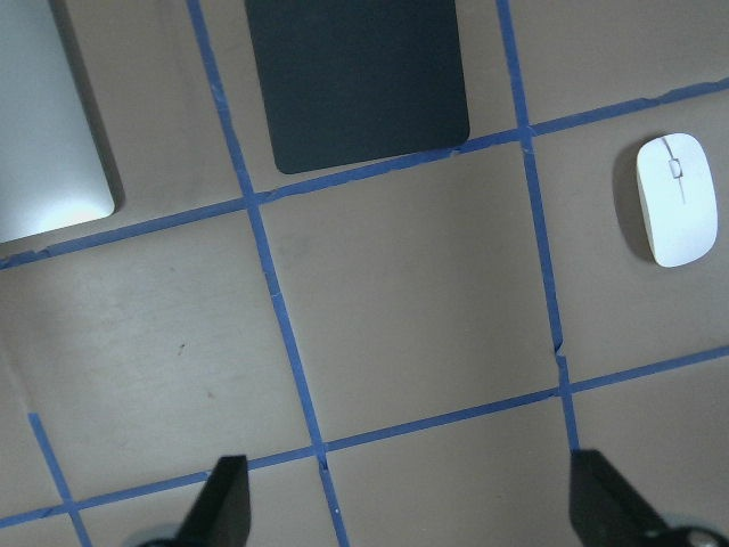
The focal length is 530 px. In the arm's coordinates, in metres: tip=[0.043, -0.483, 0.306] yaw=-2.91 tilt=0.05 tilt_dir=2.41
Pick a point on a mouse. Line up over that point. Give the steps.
Mouse: at (677, 193)
Where the gripper would land: (371, 285)
Gap right in the image ≈ 0.253 m
Gap up in the image ≈ 0.075 m
Image right, in the arm's axes = (cos(yaw), sin(yaw)) = (cos(-2.91), sin(-2.91)) = (-0.973, -0.230)
Image up, in the arm's axes = (-sin(yaw), cos(yaw)) = (0.230, -0.973)
Move = gap right × image right + gap up × image up = 0.253 × (-0.973, -0.230) + 0.075 × (0.230, -0.973) = (-0.229, -0.131) m
Goal = tip + move = (0.043, -0.483) + (-0.229, -0.131) = (-0.186, -0.614) m
Distance to move = √((-0.229)² + (-0.131)²) = 0.264 m
Lined up before moving (within 0.02 m)? 0.264 ≥ 0.02, so no
